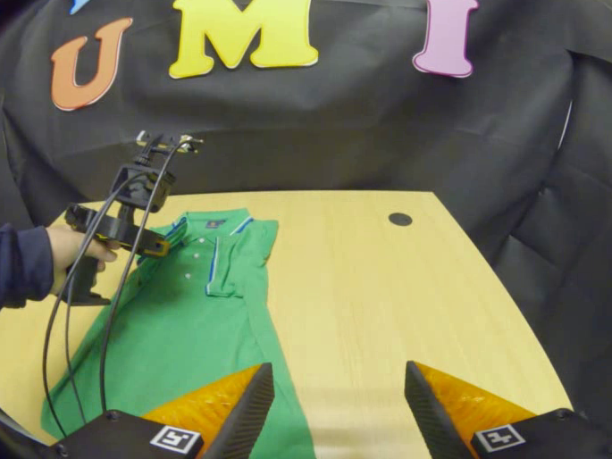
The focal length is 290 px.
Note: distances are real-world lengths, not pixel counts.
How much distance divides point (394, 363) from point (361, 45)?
0.69m

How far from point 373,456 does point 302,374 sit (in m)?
0.14

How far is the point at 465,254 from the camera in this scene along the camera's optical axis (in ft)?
1.64

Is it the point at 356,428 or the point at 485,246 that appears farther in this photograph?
the point at 485,246

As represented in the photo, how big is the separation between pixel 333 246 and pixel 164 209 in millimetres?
447

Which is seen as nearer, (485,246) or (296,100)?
(296,100)

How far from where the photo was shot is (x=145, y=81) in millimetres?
538

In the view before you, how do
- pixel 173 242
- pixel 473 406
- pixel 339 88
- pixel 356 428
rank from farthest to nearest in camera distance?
pixel 339 88 > pixel 173 242 > pixel 356 428 > pixel 473 406

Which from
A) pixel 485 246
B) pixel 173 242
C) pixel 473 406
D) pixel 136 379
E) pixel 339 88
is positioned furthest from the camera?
pixel 485 246

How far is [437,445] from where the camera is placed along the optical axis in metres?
0.07

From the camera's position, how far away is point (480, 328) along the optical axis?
1.110 feet

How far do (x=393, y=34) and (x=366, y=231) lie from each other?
52.9 cm

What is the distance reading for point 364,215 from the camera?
638mm

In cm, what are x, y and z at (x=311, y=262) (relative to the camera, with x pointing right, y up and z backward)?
(0.9, -6.5, -48.8)

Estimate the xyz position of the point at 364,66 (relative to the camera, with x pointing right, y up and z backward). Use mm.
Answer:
(119, 421, -546)

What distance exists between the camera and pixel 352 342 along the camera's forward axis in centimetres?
34.0

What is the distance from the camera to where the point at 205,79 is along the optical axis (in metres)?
0.56

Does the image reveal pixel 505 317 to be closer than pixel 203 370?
No

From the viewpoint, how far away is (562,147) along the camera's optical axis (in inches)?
23.15

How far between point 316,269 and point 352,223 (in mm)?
177

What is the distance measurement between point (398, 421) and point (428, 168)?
681mm

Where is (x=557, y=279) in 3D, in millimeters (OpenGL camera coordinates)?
(780, -168, -633)

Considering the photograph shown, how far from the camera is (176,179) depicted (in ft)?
2.32
